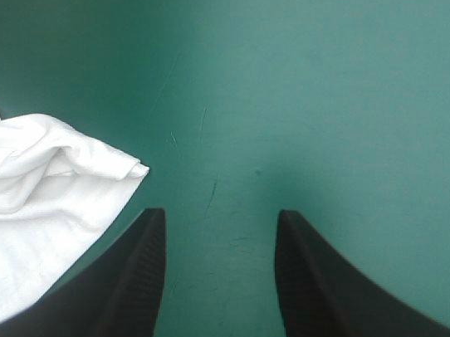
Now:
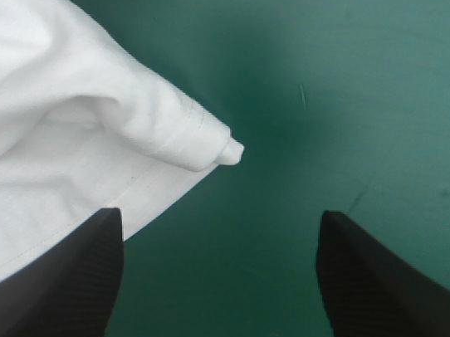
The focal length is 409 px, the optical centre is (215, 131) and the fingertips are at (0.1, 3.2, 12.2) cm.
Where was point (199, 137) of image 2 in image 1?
[119, 162]
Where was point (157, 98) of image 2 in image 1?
[93, 146]
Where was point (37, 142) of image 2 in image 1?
[44, 189]
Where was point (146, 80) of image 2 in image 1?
[87, 140]
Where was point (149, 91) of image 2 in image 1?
[88, 143]
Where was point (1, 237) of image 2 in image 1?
[31, 252]
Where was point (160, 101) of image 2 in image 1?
[95, 147]
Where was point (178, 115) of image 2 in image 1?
[106, 153]
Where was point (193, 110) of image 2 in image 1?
[114, 151]
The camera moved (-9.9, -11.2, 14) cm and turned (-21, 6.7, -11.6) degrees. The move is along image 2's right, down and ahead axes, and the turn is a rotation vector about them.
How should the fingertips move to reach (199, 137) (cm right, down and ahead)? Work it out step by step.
Same point in image 1: (119, 162)
Lens distortion: small
Without the rotation = (119, 162) rotated by (21, -6.7, 11.6) degrees = (72, -20)
Shift in y = -20 − 137 = -157 px
Pixels from centre = -20 − 131 = -151 px
Depth = (focal length × move down − pixels from centre × move ahead) / shift = (409 × (-11.2) − (-151) × 14) / (-157) = (-4580.8 − (-2114)) / (-157) = -2466.8 / (-157) = 15.7 cm
Right of the camera = (x − centre x) × depth / focal length = (199 − 215) × 15.7 / 409 = -0.6 cm
Down from the camera = (y − centre y) × depth / focal length = (137 − 131) × 15.7 / 409 = 0.2 cm
Offset = (right, down, depth) − fingertips = (-0.6, 0.2, 15.7) − (0.1, 3.2, 12.2) = (-0.7, -3.0, 3.5) cm
If I closed now, would that point be between the fingertips? no
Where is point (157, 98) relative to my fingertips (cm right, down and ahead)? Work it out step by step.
Same point in image 1: (93, 146)
Lens distortion: small
Without the rotation = (93, 146) rotated by (21, -6.7, 11.6) degrees = (44, -45)
Shift in y = -45 − 98 = -143 px
Pixels from centre = -45 − 131 = -176 px
Depth = (focal length × move down − pixels from centre × move ahead) / shift = (409 × (-11.2) − (-176) × 14) / (-143) = (-4580.8 − (-2464)) / (-143) = -2116.8 / (-143) = 14.8 cm
Right of the camera = (x − centre x) × depth / focal length = (157 − 215) × 14.8 / 409 = -2.1 cm
Down from the camera = (y − centre y) × depth / focal length = (98 − 131) × 14.8 / 409 = -1.2 cm
Offset = (right, down, depth) − fingertips = (-2.1, -1.2, 14.8) − (0.1, 3.2, 12.2) = (-2.2, -4.4, 2.6) cm
If I closed now, would that point be between the fingertips? no
